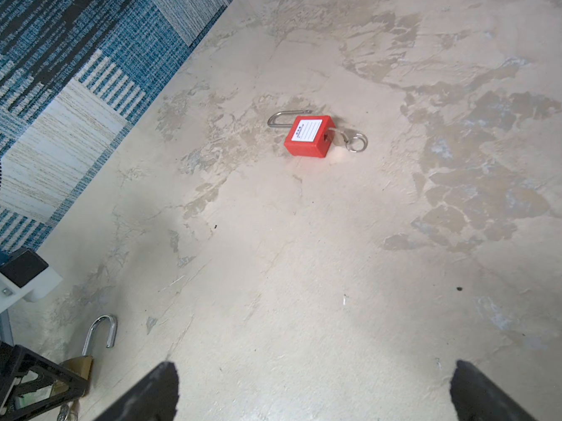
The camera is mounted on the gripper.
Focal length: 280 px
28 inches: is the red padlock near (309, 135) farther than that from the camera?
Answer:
No
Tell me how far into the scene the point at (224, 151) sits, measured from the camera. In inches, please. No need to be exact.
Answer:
Around 16 inches
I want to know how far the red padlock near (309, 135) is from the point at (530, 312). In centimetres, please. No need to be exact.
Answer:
Around 23 centimetres
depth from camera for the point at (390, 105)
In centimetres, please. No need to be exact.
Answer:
Around 29 centimetres
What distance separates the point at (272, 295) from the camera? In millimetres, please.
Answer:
Around 261 millimetres
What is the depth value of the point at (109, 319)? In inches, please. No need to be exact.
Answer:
Around 15 inches
